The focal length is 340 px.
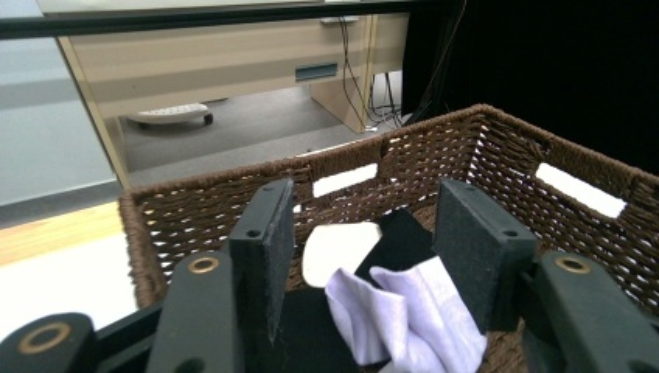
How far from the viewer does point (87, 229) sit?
39.5cm

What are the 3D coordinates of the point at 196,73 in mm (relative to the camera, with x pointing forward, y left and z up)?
(1352, 537, 455)

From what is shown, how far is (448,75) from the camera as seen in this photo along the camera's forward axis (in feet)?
4.92

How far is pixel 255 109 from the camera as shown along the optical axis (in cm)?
212.4

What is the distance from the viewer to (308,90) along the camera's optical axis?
2384mm

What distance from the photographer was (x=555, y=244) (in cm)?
36.0

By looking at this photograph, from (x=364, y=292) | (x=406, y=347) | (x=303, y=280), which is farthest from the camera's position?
(x=303, y=280)

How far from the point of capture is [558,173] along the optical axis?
14.04 inches

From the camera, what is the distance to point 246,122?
197.9 cm

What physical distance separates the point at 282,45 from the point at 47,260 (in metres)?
1.30

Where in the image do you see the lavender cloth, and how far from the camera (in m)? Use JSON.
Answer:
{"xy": [403, 319], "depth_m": 0.217}

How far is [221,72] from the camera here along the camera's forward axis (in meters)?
1.39

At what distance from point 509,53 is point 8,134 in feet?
6.09

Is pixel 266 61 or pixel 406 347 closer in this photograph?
pixel 406 347

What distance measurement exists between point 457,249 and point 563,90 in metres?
1.43

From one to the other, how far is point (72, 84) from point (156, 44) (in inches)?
12.13

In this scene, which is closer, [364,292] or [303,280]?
[364,292]

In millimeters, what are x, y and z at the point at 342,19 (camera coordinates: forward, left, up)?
(1489, -56, 741)
